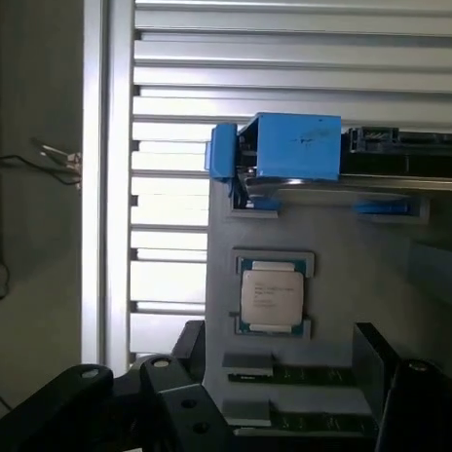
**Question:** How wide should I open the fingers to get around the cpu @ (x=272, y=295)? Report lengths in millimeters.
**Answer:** About 43 millimeters.

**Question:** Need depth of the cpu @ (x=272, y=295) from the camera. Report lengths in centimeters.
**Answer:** The cpu @ (x=272, y=295) sits about 26.4 centimeters away.

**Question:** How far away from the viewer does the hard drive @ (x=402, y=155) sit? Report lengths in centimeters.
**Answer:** It's about 12.4 centimeters away.

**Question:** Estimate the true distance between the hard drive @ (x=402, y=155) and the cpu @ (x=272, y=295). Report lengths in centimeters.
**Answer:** About 16.1 centimeters, straight-line.

